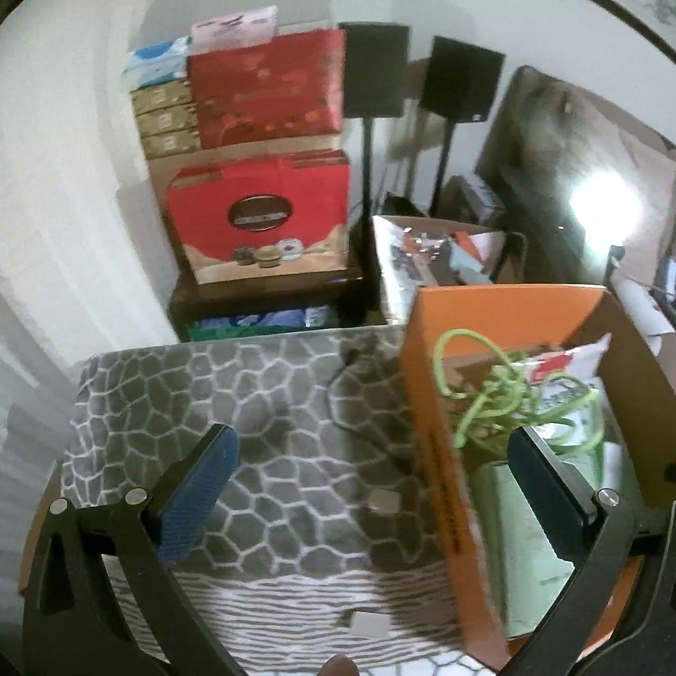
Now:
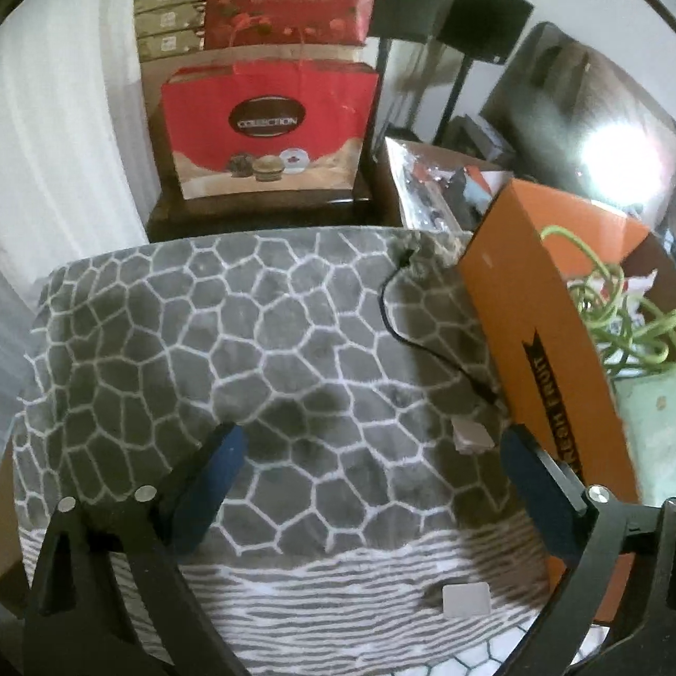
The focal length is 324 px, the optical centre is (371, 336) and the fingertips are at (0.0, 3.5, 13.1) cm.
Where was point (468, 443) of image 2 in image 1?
[378, 510]
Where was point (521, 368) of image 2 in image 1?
[429, 451]
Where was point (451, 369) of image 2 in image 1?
[378, 449]
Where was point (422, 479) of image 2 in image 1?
[346, 531]
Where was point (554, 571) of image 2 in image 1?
[466, 616]
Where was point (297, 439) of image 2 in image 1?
[257, 495]
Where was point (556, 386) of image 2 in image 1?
[442, 469]
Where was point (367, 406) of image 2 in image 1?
[308, 476]
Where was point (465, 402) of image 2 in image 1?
[389, 475]
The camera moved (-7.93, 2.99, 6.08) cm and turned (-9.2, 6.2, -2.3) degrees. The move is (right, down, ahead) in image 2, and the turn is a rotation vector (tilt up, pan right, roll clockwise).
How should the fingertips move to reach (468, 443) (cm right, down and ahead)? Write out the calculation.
In image 1: (378, 510)
Lens distortion: large, but it mostly cancels out here
Without the rotation = (378, 510) rotated by (9.2, -6.2, 2.3) degrees = (338, 448)
Shift in x = 338 − 468 = -130 px
Pixels from centre = 338 − 371 = -33 px
Depth = (focal length × move right − pixels from centre × move ahead) / shift = (324 × (-7.93) − (-33) × 6.08) / (-130) = (-2569.32 − (-200.64)) / (-130) = -2368.68 / (-130) = 18.2 cm
Right of the camera ≈ 5.9 cm
Down from the camera ≈ 6.5 cm
From the fingertips = (right, down, depth) − fingertips = (5.9, 6.5, 18.2) − (0.0, 3.5, 13.1) = (5.9, 3.0, 5.1) cm
Between the fingers? no
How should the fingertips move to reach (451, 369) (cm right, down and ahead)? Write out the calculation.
In image 1: (378, 449)
Lens distortion: small
Without the rotation = (378, 449) rotated by (9.2, -6.2, 2.3) degrees = (340, 393)
Shift in x = 340 − 451 = -111 px
Pixels from centre = 340 − 371 = -31 px
Depth = (focal length × move right − pixels from centre × move ahead) / shift = (324 × (-7.93) − (-31) × 6.08) / (-111) = (-2569.32 − (-188.48)) / (-111) = -2380.84 / (-111) = 21.4 cm
Right of the camera ≈ 5.5 cm
Down from the camera ≈ 2.3 cm
From the fingertips = (right, down, depth) − fingertips = (5.5, 2.3, 21.4) − (0.0, 3.5, 13.1) = (5.5, -1.2, 8.3) cm
Between the fingers? no
